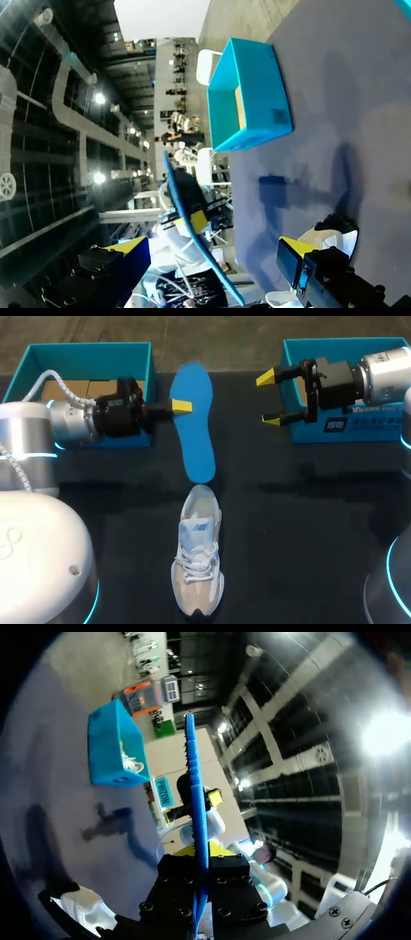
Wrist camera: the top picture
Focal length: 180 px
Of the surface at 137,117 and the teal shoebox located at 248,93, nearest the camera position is the teal shoebox located at 248,93.
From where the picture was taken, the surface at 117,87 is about 750 centimeters away.
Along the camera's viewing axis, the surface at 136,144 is 768 centimeters out.
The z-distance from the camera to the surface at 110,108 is 731 centimeters.
